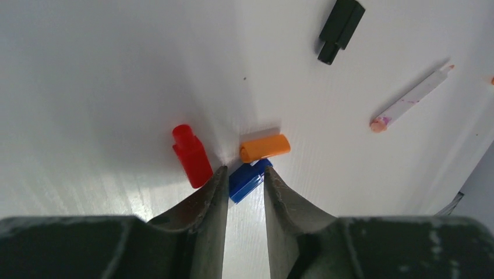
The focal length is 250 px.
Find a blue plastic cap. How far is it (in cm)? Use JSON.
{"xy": [246, 177], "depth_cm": 15.3}
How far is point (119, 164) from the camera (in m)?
0.112
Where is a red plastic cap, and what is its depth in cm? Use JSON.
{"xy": [189, 150], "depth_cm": 11.9}
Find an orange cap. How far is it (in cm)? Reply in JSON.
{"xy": [270, 146], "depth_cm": 15.0}
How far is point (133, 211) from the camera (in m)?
0.128
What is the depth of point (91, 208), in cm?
11.4
